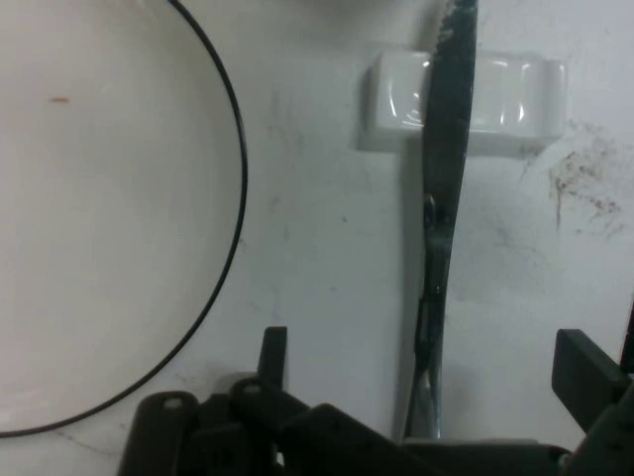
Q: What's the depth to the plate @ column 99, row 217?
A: ~9.2 inches
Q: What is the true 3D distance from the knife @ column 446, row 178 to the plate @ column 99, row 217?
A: ~5.4 inches
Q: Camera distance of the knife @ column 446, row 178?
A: ~9.2 inches
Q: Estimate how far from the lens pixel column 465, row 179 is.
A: ~9.5 inches
